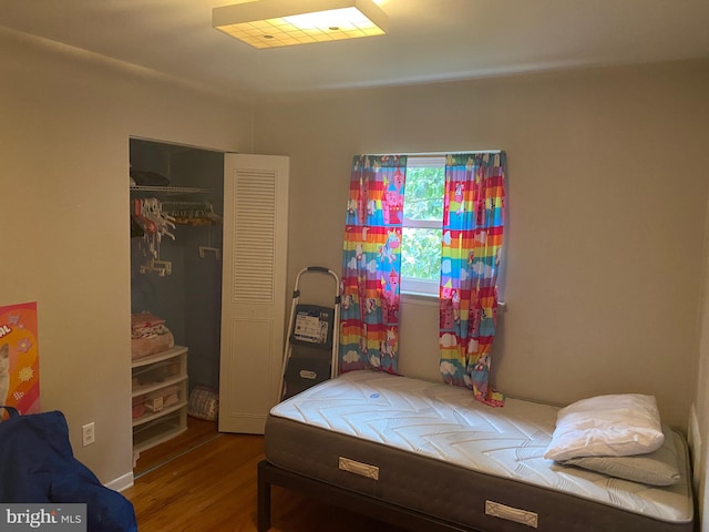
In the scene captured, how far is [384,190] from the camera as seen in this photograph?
336 centimetres

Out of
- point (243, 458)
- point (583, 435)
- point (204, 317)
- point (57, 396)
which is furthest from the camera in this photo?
point (204, 317)

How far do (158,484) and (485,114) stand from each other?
9.28 feet

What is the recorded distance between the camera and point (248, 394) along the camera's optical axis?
379 cm

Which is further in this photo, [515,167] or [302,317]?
[302,317]

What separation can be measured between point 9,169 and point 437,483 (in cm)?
235

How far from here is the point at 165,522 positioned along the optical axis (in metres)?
2.79

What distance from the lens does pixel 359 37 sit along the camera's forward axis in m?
2.08

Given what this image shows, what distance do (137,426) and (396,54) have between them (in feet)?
9.71

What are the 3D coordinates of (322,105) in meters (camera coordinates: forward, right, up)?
(3.58, -0.21, 1.05)

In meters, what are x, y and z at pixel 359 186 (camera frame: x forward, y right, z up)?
(3.41, 0.03, 0.50)

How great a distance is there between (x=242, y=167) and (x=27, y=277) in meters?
1.53

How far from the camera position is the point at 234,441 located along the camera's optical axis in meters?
3.74

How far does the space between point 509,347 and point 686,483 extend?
43.6 inches

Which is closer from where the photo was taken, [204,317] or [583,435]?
[583,435]

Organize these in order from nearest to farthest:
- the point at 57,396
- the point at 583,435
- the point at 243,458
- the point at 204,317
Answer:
the point at 583,435 < the point at 57,396 < the point at 243,458 < the point at 204,317

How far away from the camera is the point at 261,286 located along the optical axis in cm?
374

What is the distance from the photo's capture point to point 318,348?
3670 mm

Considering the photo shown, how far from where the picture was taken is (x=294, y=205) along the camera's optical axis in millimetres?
3758

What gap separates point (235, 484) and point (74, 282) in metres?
1.45

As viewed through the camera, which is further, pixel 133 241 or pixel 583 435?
pixel 133 241

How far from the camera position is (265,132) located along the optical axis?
3.84 meters

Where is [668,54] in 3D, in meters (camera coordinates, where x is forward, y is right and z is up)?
(2.50, 1.44, 0.97)
